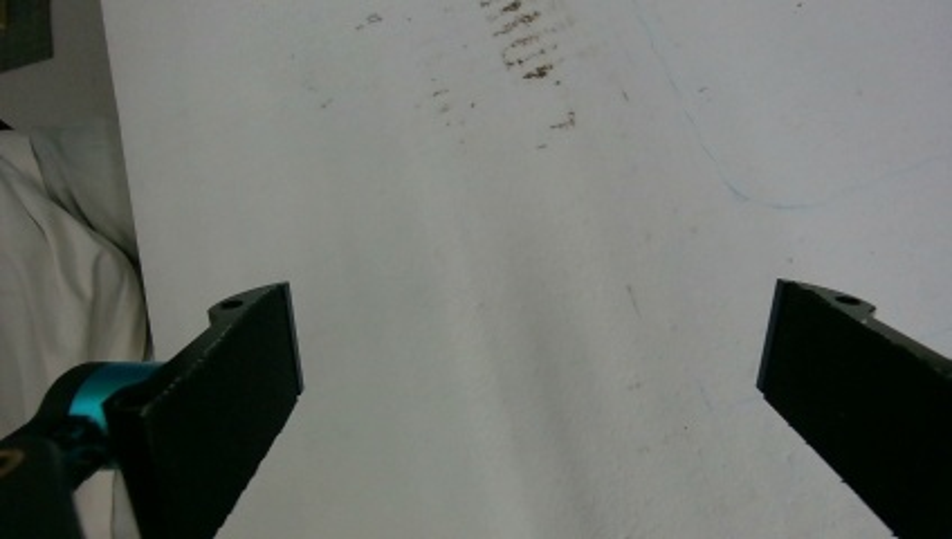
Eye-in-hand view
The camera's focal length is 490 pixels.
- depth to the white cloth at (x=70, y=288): 35.3 centimeters.
